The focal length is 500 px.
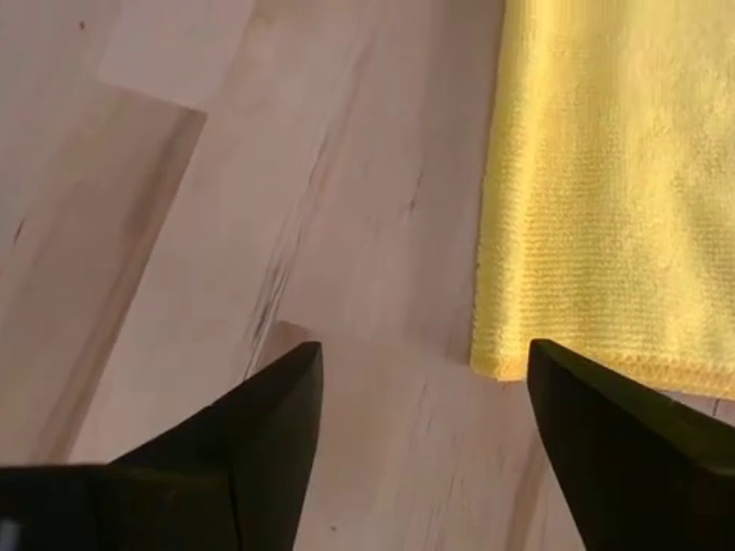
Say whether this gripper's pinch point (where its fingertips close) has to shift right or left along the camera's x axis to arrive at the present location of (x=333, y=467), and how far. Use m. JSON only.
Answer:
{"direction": "left", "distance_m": 0.023}

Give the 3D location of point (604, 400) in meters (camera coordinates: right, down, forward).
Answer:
(0.036, 0.019, 0.074)

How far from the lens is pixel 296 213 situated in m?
0.153

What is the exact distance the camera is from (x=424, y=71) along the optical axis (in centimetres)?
16.0

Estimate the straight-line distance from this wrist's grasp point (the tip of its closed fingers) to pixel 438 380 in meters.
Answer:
0.035

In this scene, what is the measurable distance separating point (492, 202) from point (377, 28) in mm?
70

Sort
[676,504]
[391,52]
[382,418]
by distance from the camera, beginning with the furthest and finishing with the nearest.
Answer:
[391,52]
[382,418]
[676,504]

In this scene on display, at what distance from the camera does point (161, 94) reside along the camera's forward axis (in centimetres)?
16.3

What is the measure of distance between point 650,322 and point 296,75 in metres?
0.132

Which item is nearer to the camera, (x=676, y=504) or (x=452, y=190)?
(x=676, y=504)

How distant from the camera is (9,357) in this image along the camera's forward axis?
148 millimetres

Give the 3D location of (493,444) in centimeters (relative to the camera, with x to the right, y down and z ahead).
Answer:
(3.5, 4.7, 13.7)

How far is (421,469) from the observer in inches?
5.39

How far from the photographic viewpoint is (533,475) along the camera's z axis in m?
0.135

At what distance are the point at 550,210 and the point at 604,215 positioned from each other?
16 mm

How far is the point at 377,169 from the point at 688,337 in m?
0.104

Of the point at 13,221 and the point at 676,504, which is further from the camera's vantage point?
the point at 13,221

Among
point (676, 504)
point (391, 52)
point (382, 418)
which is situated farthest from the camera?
point (391, 52)

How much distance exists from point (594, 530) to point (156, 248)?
135mm

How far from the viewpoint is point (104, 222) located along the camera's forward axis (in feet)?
0.509

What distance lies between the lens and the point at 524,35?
0.159 metres

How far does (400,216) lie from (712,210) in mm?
95

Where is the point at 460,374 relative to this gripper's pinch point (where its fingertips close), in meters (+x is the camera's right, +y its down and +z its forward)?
(0.013, 0.009, 0.033)

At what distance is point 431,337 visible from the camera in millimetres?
144

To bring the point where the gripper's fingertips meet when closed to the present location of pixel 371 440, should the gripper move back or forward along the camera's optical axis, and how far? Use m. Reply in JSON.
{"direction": "forward", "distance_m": 0.030}

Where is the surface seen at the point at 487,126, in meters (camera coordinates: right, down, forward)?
(0.038, -0.047, 0.155)
